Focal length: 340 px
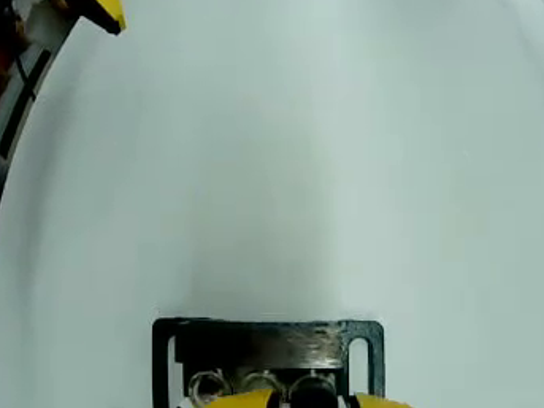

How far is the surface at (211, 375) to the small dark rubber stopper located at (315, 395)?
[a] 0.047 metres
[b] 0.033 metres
[a] 0.047 metres
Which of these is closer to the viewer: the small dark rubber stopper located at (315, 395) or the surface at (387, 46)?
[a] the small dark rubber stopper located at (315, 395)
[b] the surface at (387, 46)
[a] the small dark rubber stopper located at (315, 395)
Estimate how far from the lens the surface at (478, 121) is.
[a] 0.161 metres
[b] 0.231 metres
[b] 0.231 metres
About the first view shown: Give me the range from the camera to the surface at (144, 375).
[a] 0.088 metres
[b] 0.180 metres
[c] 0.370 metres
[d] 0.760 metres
[b] 0.180 metres
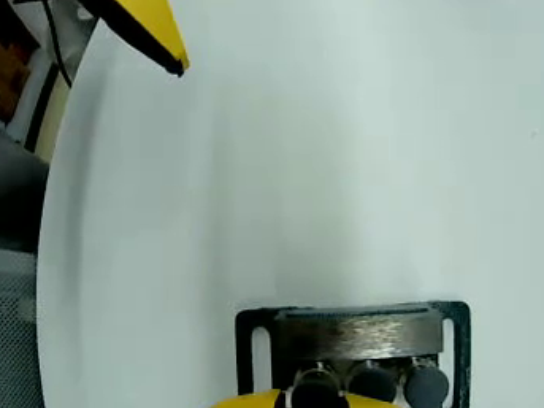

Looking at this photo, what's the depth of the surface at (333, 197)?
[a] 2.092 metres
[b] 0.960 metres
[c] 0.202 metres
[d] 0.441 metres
[c] 0.202 metres
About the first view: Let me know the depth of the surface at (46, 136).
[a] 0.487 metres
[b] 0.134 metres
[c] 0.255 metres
[c] 0.255 metres
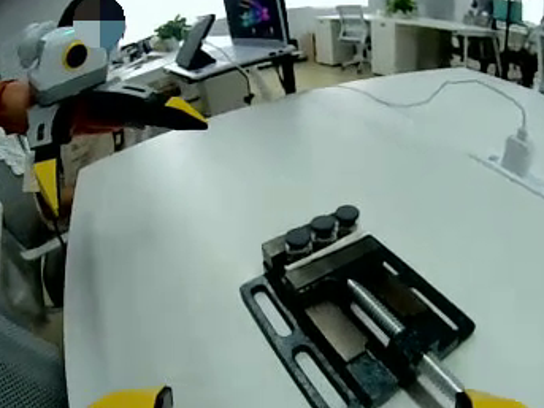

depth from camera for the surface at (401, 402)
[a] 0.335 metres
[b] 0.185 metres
[b] 0.185 metres
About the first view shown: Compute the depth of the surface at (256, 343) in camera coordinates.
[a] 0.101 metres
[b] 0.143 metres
[b] 0.143 metres
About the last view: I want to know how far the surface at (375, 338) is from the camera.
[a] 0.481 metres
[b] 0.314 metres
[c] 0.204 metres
[c] 0.204 metres
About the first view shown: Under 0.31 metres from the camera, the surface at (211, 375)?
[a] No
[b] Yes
[b] Yes
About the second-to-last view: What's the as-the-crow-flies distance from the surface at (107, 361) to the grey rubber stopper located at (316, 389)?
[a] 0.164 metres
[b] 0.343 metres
[a] 0.164 metres
